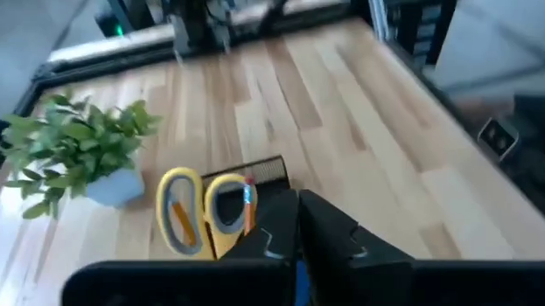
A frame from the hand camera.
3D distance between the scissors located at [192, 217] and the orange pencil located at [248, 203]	4.6 cm.
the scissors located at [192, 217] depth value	21.9 cm.
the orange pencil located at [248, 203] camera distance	21.2 cm.
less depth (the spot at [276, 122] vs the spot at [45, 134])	The spot at [45, 134].
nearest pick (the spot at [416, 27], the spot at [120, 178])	The spot at [120, 178].
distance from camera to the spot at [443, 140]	39.0 cm.
